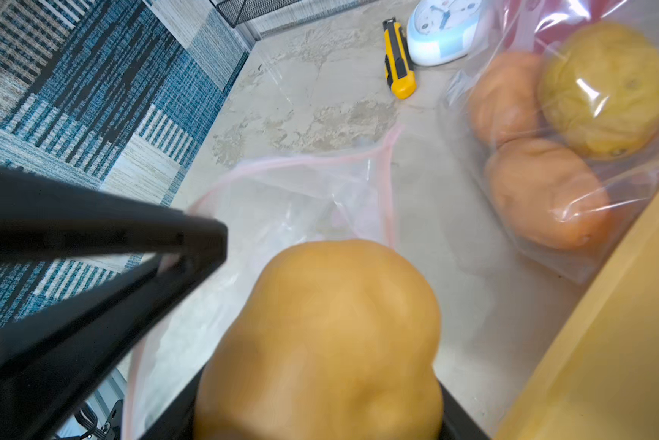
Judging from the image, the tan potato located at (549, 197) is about 0.088 m long.
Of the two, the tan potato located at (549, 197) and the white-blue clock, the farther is the white-blue clock.
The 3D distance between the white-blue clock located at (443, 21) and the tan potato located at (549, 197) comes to 0.269 m.
